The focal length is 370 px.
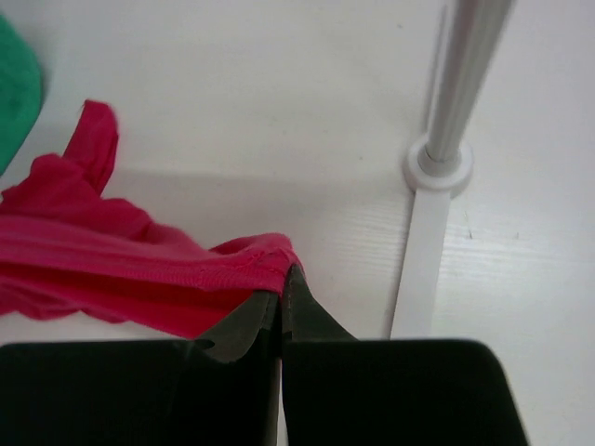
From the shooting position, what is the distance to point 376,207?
347 mm

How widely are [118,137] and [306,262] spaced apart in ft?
0.89

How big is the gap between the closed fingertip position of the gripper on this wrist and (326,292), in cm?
19.6

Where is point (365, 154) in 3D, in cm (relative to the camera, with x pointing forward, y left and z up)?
(36.1, -6.5, 7.0)

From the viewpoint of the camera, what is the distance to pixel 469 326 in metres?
0.31

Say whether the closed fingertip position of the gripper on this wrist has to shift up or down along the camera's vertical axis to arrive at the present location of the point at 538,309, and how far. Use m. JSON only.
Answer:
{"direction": "down", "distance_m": 0.050}

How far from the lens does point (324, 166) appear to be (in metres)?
0.37

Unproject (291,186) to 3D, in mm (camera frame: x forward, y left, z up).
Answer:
(370, 8, 40)

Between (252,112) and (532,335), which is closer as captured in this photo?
(532,335)

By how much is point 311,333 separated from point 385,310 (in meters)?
0.26

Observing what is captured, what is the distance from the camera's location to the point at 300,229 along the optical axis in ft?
1.17

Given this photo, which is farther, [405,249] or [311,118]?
[311,118]

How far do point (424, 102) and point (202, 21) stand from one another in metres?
0.28

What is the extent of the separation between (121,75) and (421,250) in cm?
40.8

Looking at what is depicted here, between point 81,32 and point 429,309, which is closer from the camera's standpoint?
point 429,309

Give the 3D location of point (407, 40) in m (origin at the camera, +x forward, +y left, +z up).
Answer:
(0.380, -0.113, 0.193)

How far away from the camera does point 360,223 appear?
0.35 meters

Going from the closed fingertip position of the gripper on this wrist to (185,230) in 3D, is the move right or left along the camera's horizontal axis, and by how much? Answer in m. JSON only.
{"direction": "left", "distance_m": 0.113}

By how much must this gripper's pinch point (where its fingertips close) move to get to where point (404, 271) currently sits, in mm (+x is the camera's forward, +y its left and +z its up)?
(160, -94, -20)

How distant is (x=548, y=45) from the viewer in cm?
34.8

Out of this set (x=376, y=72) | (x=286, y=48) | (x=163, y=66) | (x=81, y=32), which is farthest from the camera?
(x=81, y=32)

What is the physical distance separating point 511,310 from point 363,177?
0.17 metres

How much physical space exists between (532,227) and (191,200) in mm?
325

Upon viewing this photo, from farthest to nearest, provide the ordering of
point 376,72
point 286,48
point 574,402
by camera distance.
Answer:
point 286,48 > point 376,72 > point 574,402

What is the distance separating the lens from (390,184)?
349 millimetres

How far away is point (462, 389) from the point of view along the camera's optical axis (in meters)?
0.03

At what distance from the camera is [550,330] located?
0.966 feet
